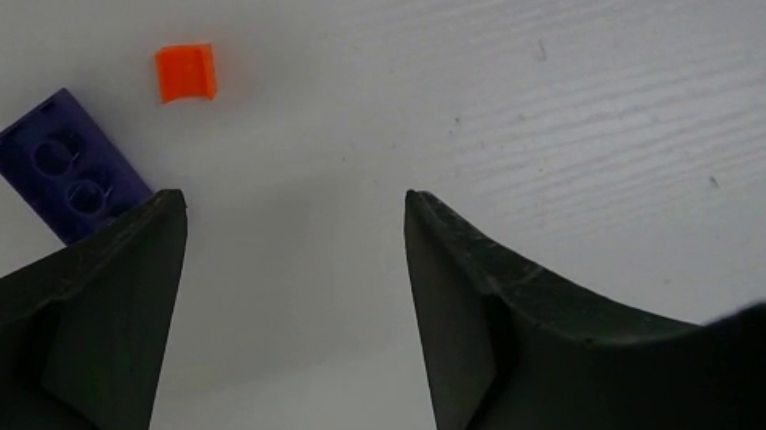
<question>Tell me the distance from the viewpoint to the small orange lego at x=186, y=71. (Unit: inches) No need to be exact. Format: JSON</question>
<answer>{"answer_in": 7}</answer>
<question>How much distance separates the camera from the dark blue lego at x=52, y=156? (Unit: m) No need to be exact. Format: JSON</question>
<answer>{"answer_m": 0.19}</answer>
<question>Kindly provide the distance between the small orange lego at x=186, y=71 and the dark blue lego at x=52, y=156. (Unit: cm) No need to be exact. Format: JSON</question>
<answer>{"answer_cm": 5}</answer>
